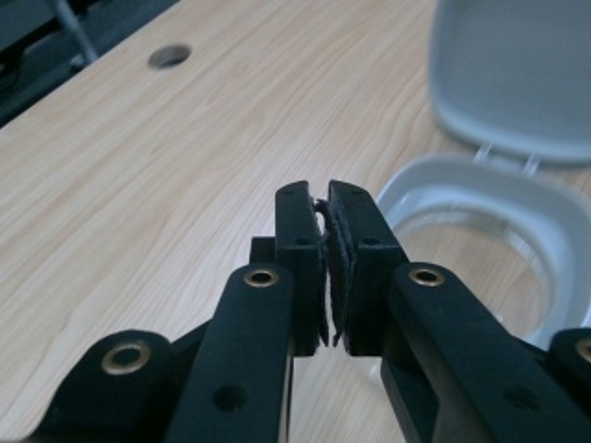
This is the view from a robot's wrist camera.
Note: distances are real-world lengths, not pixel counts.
- Estimate the distance that separates point column 119, row 111 and point column 82, row 285.
- 19.4 centimeters
- Estimate the distance that separates point column 451, row 222 and point column 311, row 82.
- 19.5 centimeters
- Estimate the distance that separates point column 202, row 185 and point column 244, row 222.
- 5.5 centimeters
- Let me know the depth of point column 202, row 185.
- 31.8 centimeters
- Now determine: point column 311, row 82 or point column 447, row 235, which is farther from the camera?
- point column 311, row 82
